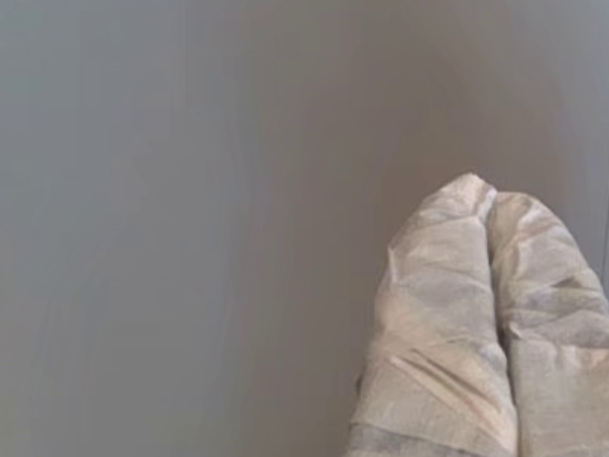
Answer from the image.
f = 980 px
Along the optical axis, what's the offset from the point at <75, 102> to the point at <564, 193>? Answer: Around 0.135 meters deeper.
How far is the point at <218, 78> located from the point at <459, 160>? Answer: Roughly 0.125 meters.
What's the range from the camera to the point at <218, 78>? Answer: Maybe 0.364 meters.
Verify: the point at <573, 92> has smaller depth from the camera than the point at <233, 164>. True or false? Answer: False.
Distance of the point at <215, 260> from the lens? Answer: I'd say 0.397 meters.
what depth is the point at <459, 160> at Answer: I'd say 0.435 meters.
